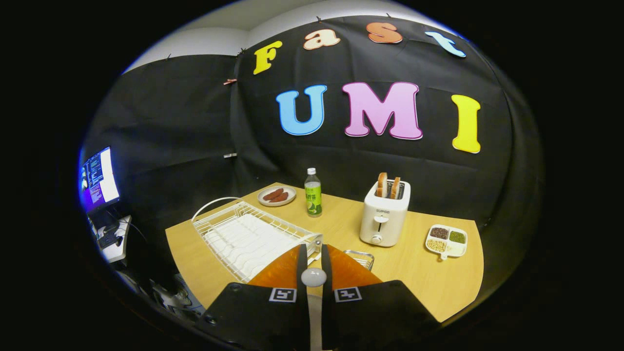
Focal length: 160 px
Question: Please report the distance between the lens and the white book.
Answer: There isn't a white book in this view.

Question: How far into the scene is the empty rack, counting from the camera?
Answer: From where the picture was taken, the empty rack is about 478 mm away.

